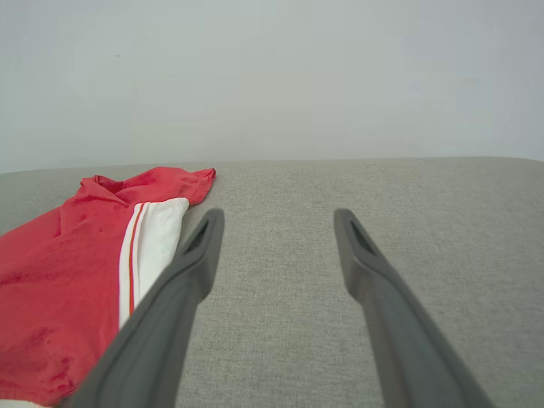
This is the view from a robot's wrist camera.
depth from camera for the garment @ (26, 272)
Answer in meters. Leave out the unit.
0.227

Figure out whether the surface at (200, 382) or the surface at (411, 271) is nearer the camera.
surface at (200, 382)

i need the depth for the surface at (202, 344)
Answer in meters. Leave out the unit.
0.203

